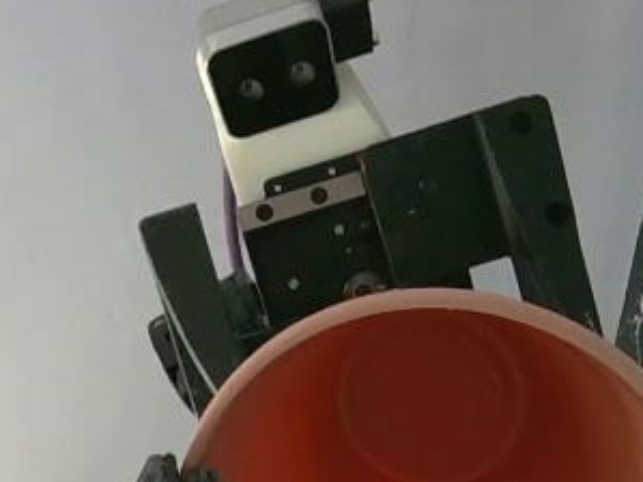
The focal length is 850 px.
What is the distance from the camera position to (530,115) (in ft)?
0.952

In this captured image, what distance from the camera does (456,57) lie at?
0.687 m

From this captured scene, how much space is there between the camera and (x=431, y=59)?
0.683m

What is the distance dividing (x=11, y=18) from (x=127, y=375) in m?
0.308

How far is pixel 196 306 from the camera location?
27.7 centimetres

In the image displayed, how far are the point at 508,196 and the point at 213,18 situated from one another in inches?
4.44

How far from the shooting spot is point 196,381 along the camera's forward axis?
29.3 centimetres

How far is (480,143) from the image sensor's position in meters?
0.296

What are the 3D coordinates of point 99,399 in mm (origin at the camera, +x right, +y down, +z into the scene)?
(-199, 141, 731)

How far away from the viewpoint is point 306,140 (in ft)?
1.022

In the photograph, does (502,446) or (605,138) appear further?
(605,138)

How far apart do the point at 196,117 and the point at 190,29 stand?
0.065m

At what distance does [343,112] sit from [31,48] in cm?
39.1

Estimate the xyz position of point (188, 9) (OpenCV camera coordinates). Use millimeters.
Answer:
(-99, -168, 634)

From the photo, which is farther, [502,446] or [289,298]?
[289,298]

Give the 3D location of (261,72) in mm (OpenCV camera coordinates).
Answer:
(-21, -56, 292)

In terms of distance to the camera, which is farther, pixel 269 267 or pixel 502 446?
pixel 269 267

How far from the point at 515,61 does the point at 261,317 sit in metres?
0.445

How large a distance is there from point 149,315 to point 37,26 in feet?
0.808

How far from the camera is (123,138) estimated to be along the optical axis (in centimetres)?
65.6

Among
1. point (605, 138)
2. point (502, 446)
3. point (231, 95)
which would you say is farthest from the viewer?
point (605, 138)

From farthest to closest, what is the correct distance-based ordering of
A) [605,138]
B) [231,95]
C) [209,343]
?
[605,138], [231,95], [209,343]

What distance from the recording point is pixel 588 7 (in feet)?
2.272
